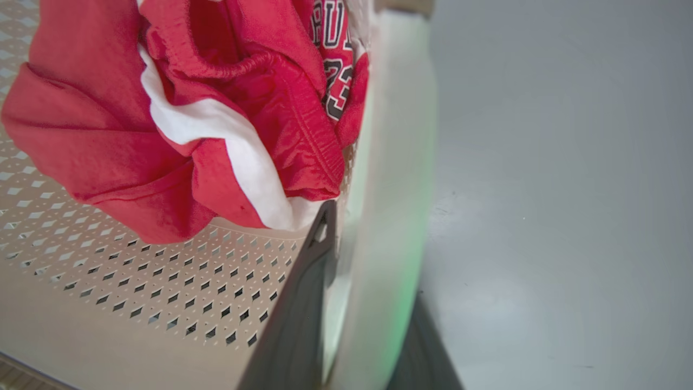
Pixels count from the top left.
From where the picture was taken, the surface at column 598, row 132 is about 7.3 inches away.
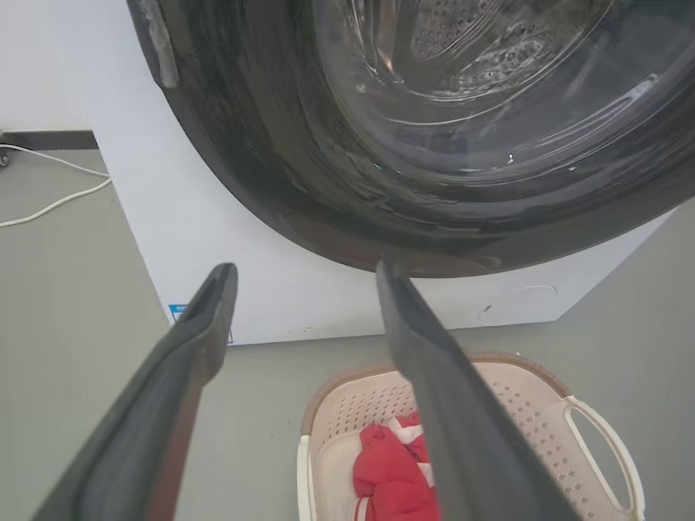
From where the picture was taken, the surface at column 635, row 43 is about 11.4 inches away.
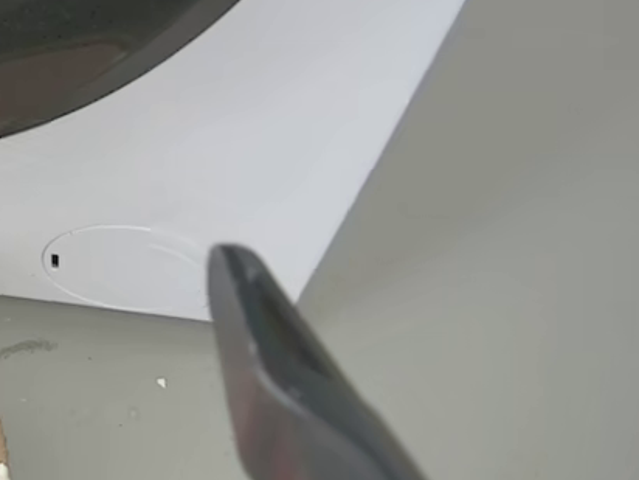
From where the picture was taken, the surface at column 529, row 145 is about 30.0 inches away.
